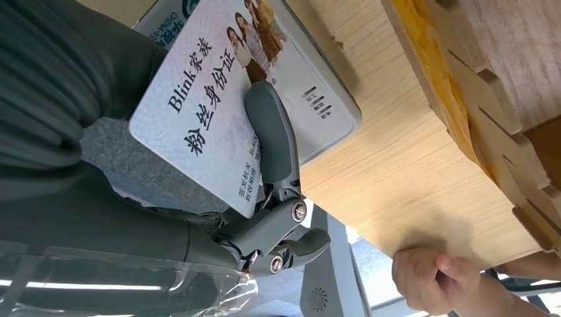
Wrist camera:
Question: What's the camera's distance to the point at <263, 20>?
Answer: about 12.3 centimeters

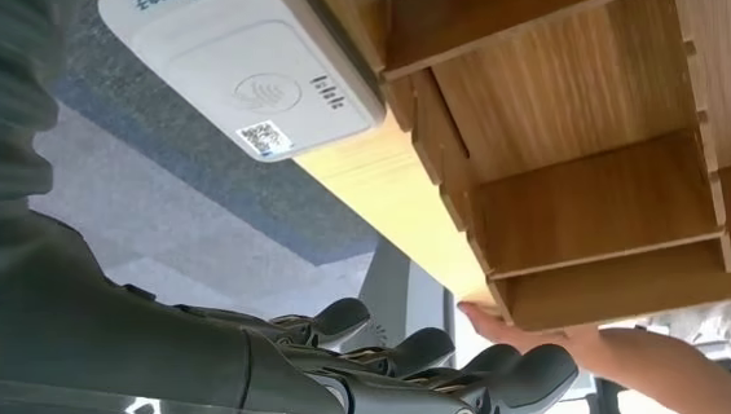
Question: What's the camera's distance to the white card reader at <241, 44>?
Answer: about 25.8 centimeters

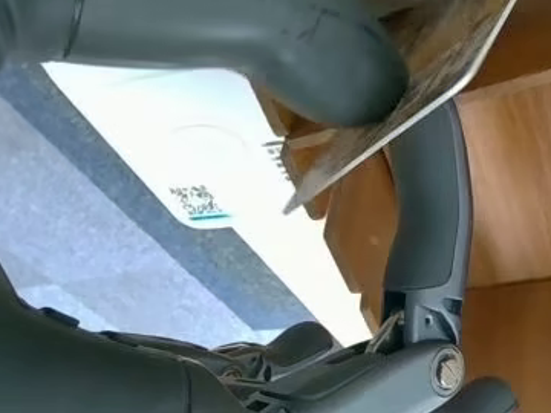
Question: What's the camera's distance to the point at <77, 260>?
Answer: about 189.9 centimeters

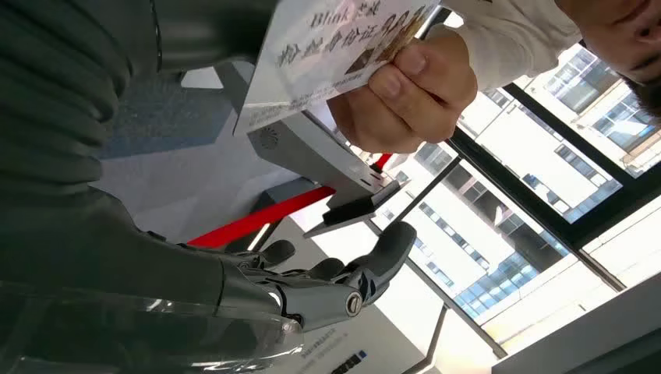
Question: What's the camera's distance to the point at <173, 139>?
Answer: about 162.6 centimeters

